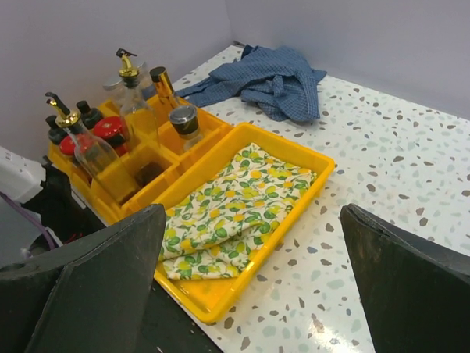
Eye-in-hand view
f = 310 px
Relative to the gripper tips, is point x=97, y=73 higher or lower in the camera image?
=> higher
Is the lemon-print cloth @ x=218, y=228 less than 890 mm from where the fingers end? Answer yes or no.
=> yes
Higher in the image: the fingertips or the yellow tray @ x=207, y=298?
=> the fingertips
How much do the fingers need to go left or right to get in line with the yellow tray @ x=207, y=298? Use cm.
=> 7.8 cm left
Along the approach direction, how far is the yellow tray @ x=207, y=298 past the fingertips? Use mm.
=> 82 mm
